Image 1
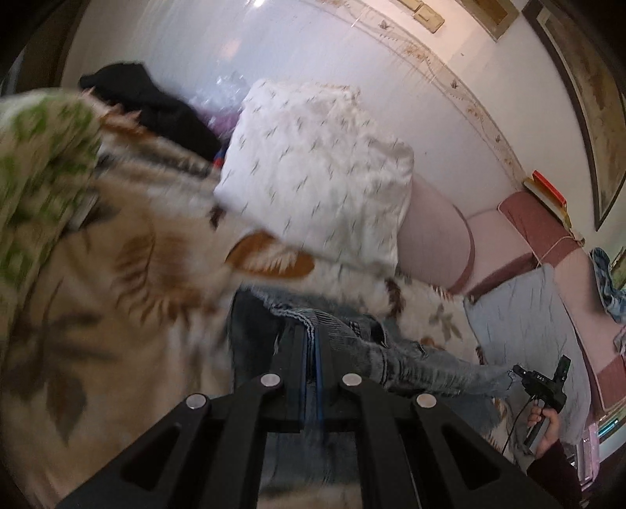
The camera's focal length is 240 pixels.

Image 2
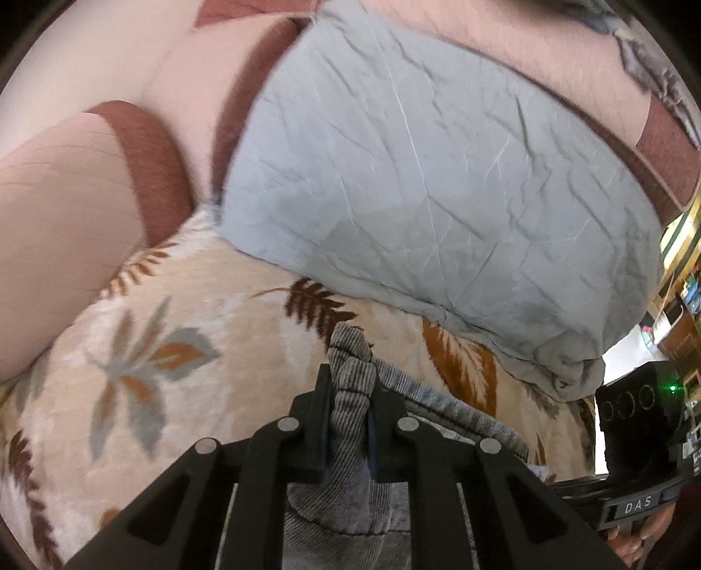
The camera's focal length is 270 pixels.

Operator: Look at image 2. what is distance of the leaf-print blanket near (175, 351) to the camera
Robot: 213 millimetres
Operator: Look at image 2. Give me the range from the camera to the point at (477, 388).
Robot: 259 millimetres
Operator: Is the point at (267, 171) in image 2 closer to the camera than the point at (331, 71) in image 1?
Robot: Yes
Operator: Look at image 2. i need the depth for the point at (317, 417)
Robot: 83 millimetres
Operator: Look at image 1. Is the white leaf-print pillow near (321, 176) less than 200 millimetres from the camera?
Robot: No
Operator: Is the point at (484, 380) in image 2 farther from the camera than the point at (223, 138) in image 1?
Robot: No
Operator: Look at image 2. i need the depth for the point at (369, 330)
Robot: 288 millimetres
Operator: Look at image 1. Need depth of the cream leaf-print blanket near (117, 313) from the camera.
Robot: 181 millimetres
